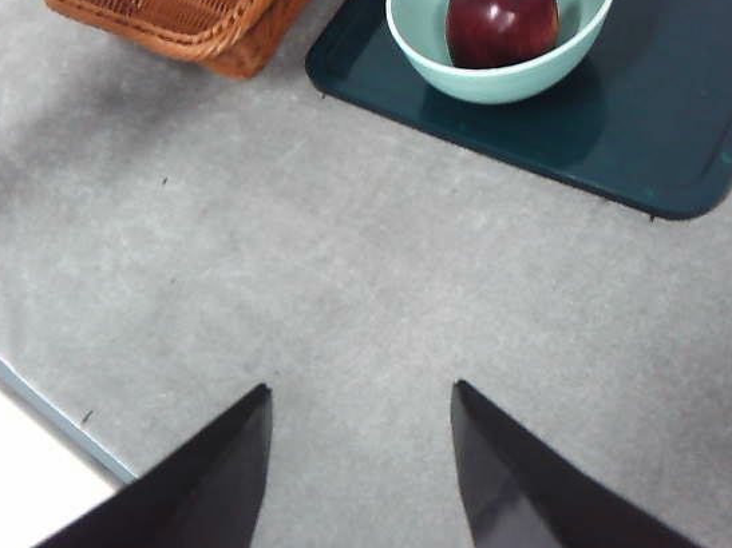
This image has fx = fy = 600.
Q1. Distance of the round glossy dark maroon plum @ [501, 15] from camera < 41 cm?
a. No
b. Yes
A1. b

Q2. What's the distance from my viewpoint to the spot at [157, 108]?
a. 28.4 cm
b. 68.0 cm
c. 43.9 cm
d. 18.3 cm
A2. c

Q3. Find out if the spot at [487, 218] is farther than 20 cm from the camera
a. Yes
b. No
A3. a

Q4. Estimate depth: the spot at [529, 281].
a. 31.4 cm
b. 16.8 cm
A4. a

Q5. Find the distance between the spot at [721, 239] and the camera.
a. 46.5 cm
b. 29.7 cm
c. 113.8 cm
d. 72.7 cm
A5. b

